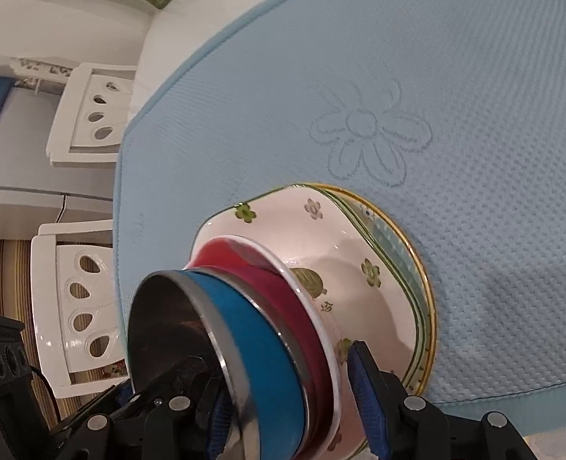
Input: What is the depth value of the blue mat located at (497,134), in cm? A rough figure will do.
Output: It's roughly 15 centimetres from the lens.
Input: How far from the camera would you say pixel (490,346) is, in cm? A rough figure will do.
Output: Depth: 13 centimetres.
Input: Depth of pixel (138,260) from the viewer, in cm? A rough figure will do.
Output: Approximately 38 centimetres.
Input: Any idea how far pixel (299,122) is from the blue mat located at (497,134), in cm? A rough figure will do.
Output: About 16 centimetres, straight-line.
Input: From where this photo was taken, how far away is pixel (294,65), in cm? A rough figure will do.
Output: Approximately 26 centimetres.
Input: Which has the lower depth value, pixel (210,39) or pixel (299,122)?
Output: Pixel (299,122), it seems.
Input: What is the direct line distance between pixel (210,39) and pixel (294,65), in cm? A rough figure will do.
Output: roughly 21 centimetres
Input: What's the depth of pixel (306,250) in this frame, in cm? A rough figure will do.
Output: Roughly 20 centimetres.
